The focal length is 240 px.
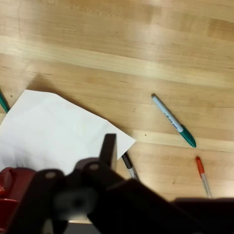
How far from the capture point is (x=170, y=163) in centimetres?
48.1

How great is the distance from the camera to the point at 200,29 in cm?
34.3

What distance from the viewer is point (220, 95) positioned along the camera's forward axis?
1.311 ft

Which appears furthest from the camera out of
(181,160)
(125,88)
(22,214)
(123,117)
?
(181,160)

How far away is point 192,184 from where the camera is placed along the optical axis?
0.514m

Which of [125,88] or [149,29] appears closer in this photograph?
[149,29]

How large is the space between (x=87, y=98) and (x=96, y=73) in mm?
48

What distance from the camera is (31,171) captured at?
472 mm

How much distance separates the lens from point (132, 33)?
347 mm

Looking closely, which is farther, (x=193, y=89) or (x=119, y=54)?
(x=193, y=89)

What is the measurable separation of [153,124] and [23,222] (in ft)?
1.186

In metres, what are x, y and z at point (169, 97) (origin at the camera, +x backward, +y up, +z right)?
(-0.401, 0.034, 0.089)

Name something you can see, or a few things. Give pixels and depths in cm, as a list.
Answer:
- green-capped marker (172,118): 41.2 cm
- creased white paper (61,126): 42.8 cm

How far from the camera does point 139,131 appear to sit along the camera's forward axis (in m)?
0.439

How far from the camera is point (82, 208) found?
11.5cm

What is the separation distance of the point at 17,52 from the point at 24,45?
0.053 feet

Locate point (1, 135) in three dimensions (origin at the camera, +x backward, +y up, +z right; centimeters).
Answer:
(-43.5, -3.3, -19.9)

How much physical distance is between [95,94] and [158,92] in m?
0.105
